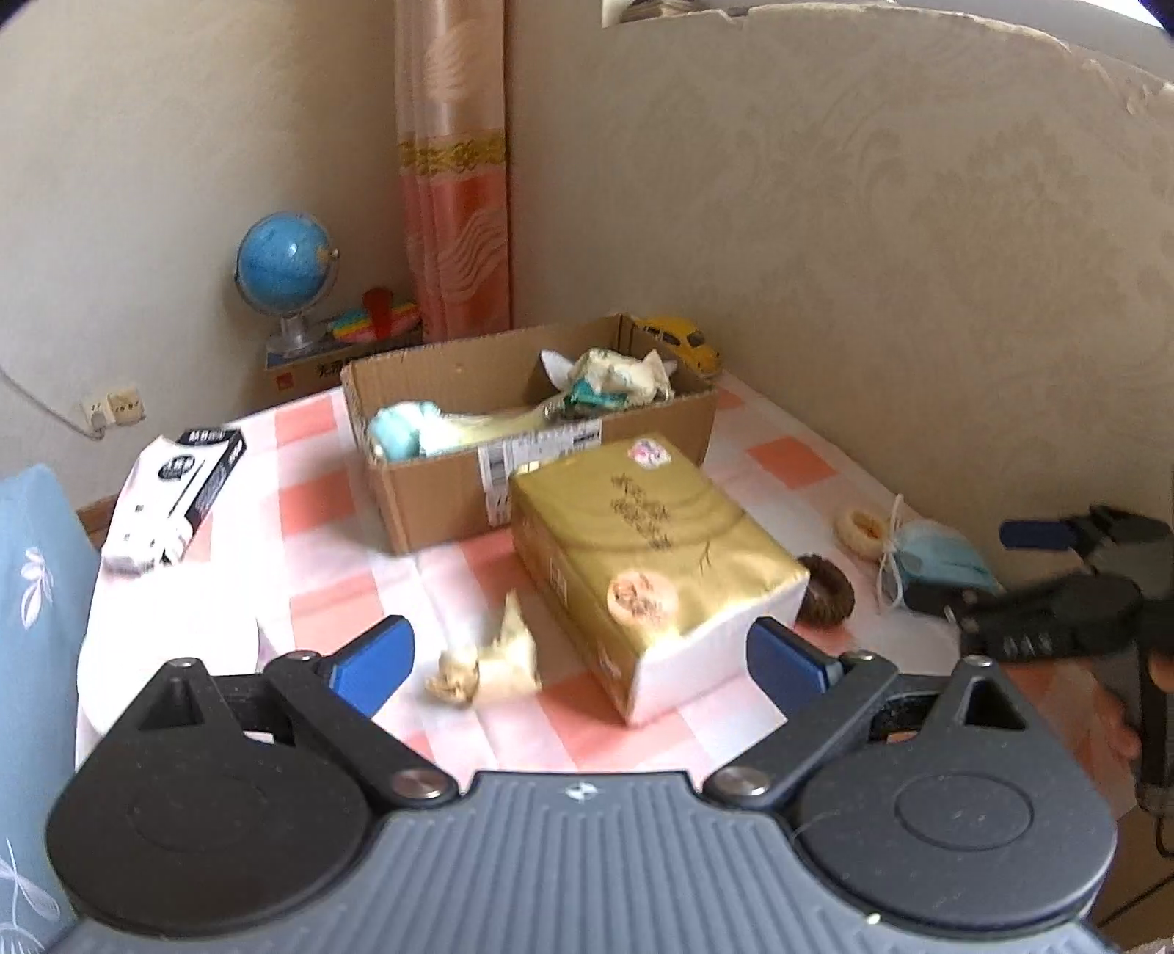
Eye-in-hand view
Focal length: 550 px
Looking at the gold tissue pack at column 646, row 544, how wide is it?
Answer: 10.2 centimeters
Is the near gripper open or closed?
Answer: It is open.
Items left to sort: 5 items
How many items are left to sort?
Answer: There are 5 items left to sort.
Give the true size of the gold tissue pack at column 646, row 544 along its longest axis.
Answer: 14.4 centimeters
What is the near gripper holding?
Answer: It isn't holding anything.
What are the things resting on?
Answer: They are on a surface covered with a red and white checked cloth.
